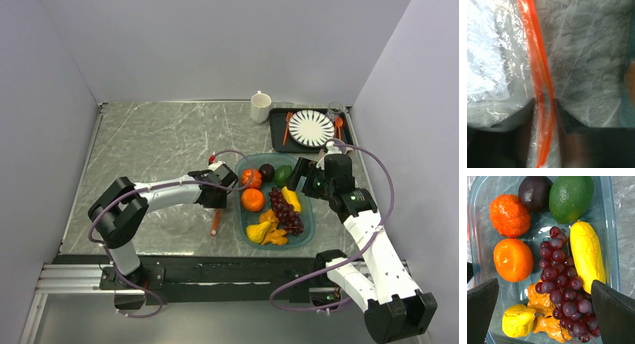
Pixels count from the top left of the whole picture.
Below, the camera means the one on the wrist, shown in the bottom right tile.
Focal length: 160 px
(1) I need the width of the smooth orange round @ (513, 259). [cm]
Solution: 7.6 centimeters.
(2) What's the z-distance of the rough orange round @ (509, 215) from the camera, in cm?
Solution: 27.8 centimeters.
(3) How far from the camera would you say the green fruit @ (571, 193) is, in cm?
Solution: 23.1 centimeters.
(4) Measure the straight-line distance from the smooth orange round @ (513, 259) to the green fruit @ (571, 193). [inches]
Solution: 5.7 inches.
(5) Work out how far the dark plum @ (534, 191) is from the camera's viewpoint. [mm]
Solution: 259 millimeters.
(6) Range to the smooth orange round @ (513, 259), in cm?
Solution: 28.6 centimeters.
